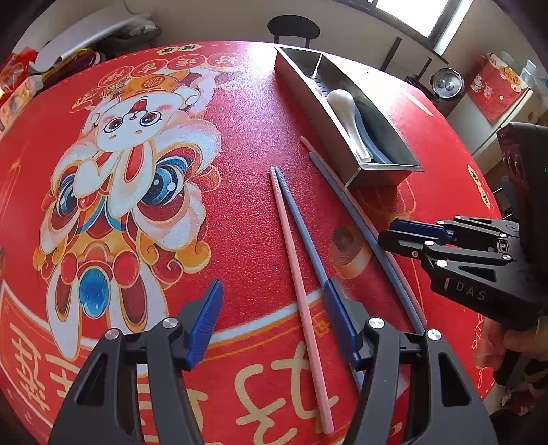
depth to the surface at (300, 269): 6.0in
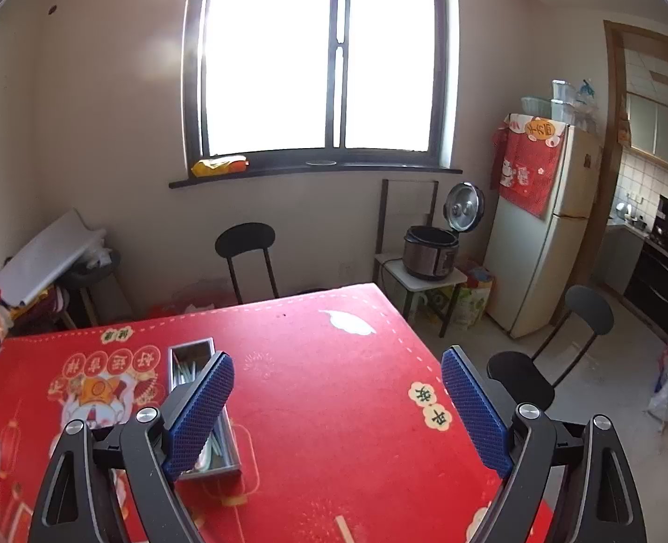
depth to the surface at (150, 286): 49.3in
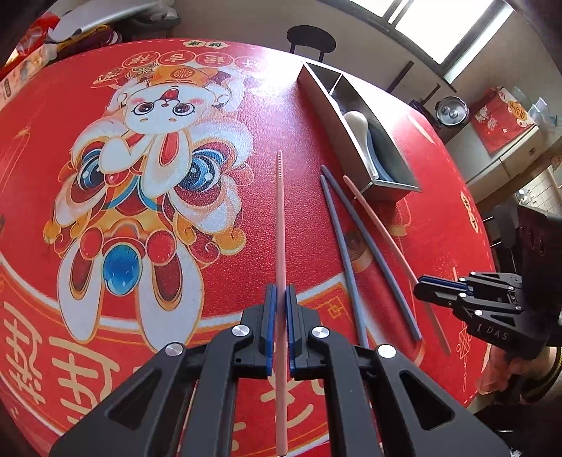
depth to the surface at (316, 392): 5.4in
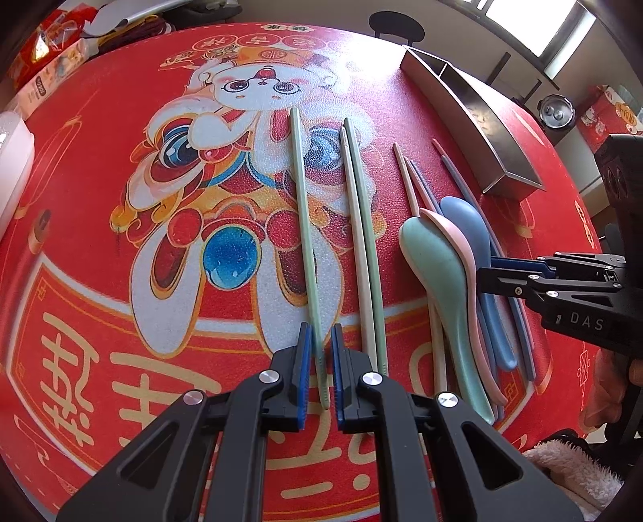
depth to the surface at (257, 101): 7.5in
